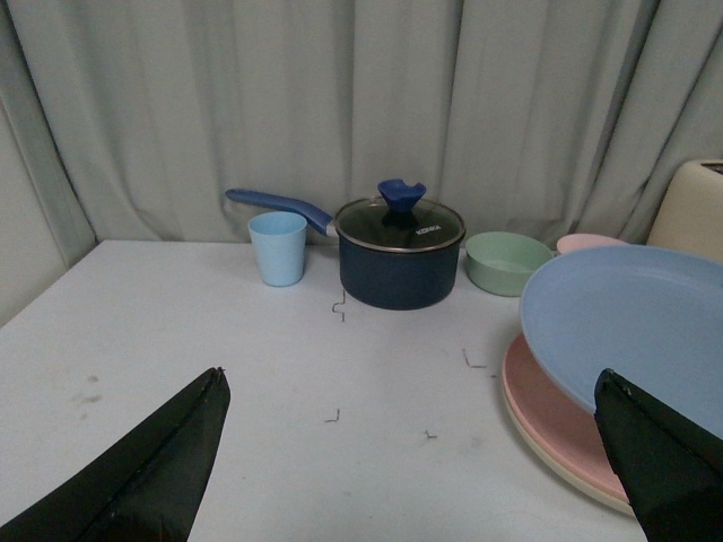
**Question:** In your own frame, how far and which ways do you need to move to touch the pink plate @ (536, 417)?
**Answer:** Right 0.148 m, down 0.241 m, forward 0.209 m

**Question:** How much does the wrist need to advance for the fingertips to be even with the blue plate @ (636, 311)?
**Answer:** 0.258 m

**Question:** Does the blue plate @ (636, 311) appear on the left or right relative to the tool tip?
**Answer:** Right

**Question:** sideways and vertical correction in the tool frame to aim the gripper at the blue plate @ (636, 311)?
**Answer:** Right 0.241 m, down 0.160 m

